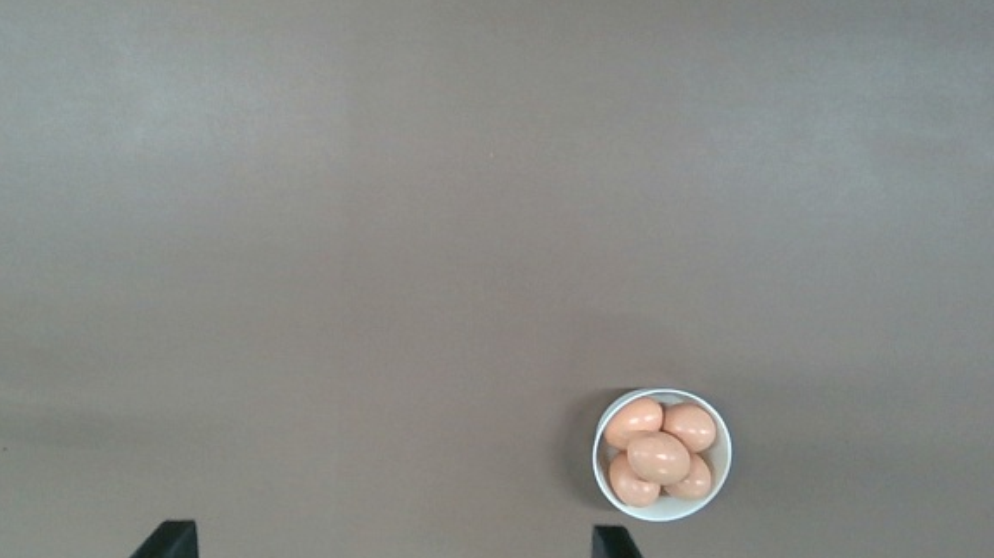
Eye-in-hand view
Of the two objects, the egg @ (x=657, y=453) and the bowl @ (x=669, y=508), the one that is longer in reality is the bowl.
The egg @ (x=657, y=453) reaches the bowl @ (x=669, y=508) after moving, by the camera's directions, 2.2 cm to the right, 5.7 cm down and 3.5 cm forward.
